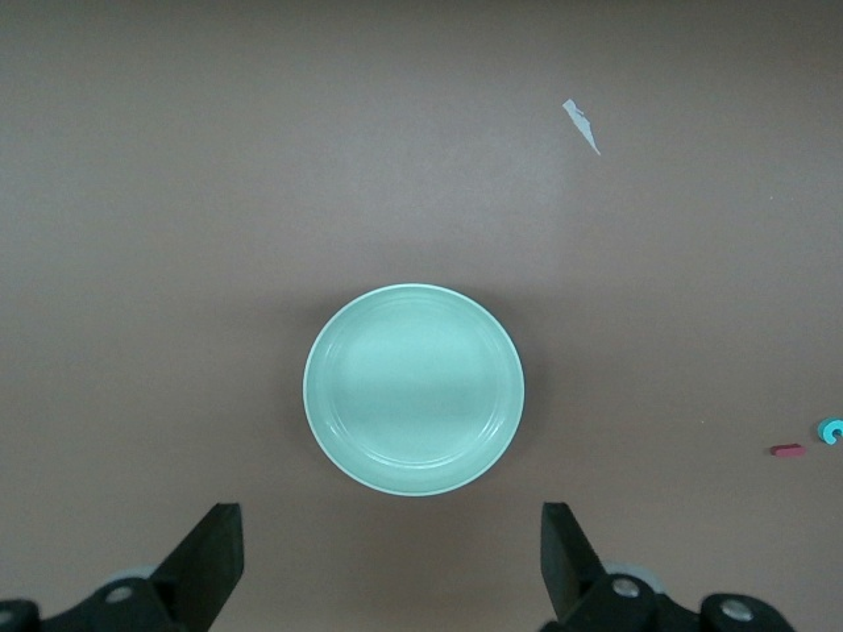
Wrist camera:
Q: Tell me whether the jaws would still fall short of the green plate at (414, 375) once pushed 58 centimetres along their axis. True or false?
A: False
